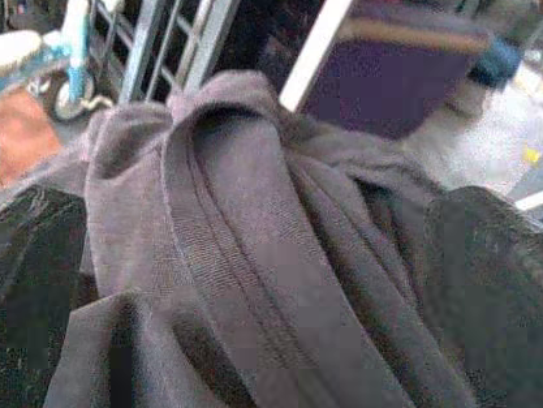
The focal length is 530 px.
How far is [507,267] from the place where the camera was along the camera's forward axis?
8.1 centimetres

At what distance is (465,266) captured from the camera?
0.095 m

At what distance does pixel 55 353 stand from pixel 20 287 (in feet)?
0.078

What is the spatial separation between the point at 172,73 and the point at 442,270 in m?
0.972

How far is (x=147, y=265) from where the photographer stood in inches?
6.41

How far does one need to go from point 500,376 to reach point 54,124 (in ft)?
3.922

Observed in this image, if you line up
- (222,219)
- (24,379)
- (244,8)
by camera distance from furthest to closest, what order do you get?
(244,8)
(222,219)
(24,379)

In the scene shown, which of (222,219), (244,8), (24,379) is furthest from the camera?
(244,8)

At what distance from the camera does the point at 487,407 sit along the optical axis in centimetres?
9.0

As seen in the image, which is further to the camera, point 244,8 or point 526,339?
point 244,8

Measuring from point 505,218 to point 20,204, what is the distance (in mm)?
80

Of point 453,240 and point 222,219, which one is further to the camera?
point 222,219

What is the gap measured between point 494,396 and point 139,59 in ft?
3.311

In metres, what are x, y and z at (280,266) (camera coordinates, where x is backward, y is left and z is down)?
(-0.158, -0.002, 0.018)

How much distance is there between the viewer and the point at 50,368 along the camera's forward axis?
85mm

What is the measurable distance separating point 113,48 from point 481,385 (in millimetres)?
1114

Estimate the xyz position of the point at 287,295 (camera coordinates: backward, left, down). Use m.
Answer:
(-0.154, -0.004, 0.026)

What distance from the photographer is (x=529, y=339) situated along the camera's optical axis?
0.253 feet

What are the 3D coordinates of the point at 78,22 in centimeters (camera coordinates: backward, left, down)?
(-101.5, 38.9, -36.6)

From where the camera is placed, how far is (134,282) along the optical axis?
0.159 meters

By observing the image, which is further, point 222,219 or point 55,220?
point 222,219

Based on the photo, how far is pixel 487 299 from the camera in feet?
0.288

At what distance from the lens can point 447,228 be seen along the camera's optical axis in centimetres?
10.2
